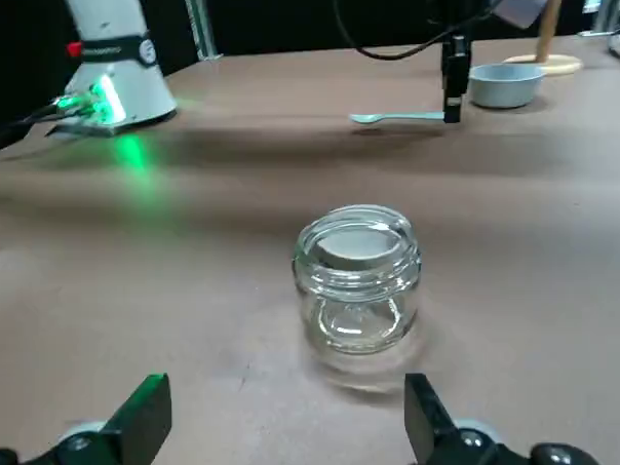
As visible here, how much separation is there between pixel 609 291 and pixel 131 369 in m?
0.34

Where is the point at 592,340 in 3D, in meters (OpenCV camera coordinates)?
(0.182, 0.070, 0.252)

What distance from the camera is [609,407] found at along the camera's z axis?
0.704 feet

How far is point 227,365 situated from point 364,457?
107mm

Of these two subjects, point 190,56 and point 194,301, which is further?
point 190,56

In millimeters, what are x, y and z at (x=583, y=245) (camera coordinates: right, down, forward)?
(232, 11, 333)

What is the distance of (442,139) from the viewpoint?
56.1 cm

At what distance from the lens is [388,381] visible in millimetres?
242

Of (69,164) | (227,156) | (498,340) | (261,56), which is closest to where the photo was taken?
(498,340)

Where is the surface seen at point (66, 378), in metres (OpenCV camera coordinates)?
(-0.166, 0.099, 0.268)

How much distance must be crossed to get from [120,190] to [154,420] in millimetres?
460

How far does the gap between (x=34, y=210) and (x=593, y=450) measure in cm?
58.6

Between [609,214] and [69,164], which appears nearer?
[609,214]

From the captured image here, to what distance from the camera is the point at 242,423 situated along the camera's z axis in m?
0.23

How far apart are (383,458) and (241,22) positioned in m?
1.38

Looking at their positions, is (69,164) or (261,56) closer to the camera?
(69,164)

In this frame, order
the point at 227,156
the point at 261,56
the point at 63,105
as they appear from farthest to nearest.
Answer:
the point at 261,56 > the point at 63,105 > the point at 227,156

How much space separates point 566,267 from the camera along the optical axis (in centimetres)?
31.2

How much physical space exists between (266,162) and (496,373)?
402 millimetres

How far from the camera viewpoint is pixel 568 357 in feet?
0.80

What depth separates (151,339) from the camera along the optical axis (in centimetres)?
29.1

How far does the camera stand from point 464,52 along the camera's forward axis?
0.50 meters

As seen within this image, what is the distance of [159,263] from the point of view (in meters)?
0.37
